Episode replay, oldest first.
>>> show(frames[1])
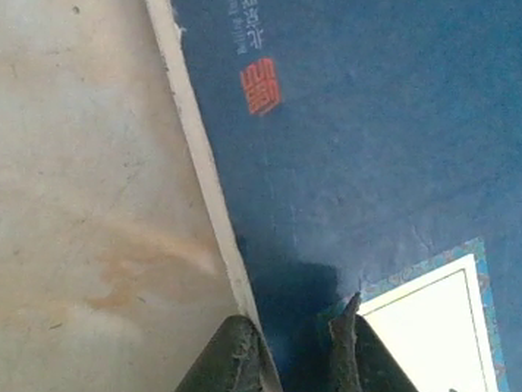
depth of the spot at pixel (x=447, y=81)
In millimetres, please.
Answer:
About 94 millimeters.
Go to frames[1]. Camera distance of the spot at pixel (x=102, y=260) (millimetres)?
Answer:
About 85 millimeters.
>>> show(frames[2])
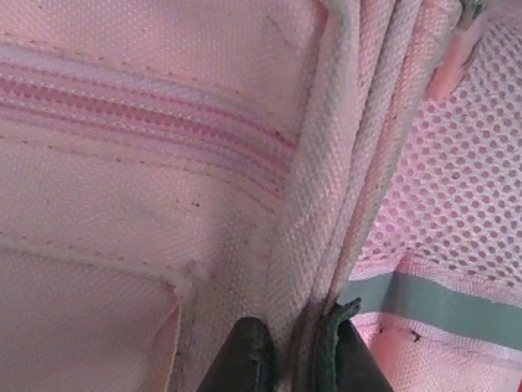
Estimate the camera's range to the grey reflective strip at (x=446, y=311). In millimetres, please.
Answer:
About 129 millimeters.
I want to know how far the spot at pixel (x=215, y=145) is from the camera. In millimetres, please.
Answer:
About 133 millimeters.
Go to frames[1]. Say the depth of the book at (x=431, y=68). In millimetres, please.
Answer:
About 93 millimeters.
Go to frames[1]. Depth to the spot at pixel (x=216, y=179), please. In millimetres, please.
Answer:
About 85 millimeters.
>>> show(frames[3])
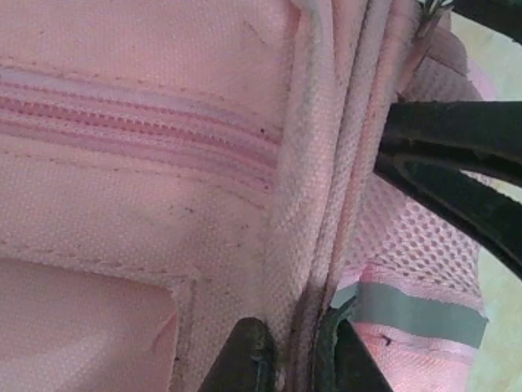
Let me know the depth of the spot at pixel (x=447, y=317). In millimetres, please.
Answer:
About 133 millimeters.
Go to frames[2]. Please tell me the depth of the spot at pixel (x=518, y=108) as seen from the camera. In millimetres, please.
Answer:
About 126 millimeters.
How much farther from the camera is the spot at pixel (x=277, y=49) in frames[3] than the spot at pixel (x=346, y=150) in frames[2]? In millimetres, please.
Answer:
24 millimeters.
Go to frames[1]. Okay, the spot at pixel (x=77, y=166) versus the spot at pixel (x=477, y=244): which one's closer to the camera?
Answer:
The spot at pixel (x=77, y=166).
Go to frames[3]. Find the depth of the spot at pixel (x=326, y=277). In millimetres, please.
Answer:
About 95 millimeters.
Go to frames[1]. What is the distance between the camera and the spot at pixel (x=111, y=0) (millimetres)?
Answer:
About 77 millimeters.
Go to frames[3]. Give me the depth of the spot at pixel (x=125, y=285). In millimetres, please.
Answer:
About 145 millimeters.
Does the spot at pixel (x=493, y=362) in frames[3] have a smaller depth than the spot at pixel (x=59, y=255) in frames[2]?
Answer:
No.
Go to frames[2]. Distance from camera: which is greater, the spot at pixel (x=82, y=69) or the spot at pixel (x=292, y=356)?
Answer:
The spot at pixel (x=82, y=69).
